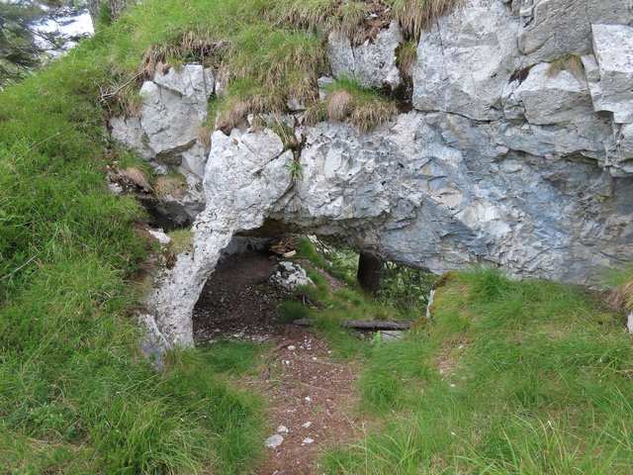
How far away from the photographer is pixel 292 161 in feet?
18.2

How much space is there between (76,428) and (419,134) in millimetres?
4352

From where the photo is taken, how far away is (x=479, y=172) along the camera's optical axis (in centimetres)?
512

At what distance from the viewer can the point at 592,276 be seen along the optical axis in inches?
197

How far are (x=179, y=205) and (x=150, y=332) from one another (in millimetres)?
2528

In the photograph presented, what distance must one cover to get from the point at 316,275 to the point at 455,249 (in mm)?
4580

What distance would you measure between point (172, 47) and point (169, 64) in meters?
0.31

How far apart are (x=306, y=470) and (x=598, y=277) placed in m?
3.71

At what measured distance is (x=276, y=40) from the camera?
579 cm

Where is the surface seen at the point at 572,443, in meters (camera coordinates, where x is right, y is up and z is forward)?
(1.61, -1.30, 2.88)

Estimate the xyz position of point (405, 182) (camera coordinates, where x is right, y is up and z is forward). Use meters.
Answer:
(1.05, 0.65, 5.40)

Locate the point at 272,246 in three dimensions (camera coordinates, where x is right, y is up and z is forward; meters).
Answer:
(-0.97, -0.21, 10.09)

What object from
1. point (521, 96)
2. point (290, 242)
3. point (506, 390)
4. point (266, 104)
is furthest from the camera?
point (290, 242)

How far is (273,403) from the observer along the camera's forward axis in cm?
471

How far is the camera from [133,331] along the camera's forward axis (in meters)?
4.23

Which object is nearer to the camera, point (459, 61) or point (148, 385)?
point (148, 385)

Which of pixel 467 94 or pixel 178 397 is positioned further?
pixel 467 94

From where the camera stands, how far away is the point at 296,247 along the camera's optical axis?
35.2 feet

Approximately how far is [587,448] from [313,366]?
135 inches

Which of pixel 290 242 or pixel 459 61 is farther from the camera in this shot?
pixel 290 242

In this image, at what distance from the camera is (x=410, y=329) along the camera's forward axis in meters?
5.36

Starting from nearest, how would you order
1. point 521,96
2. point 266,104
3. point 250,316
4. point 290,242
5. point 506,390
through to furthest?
point 506,390 → point 521,96 → point 266,104 → point 250,316 → point 290,242

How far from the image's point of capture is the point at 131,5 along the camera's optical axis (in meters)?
8.20
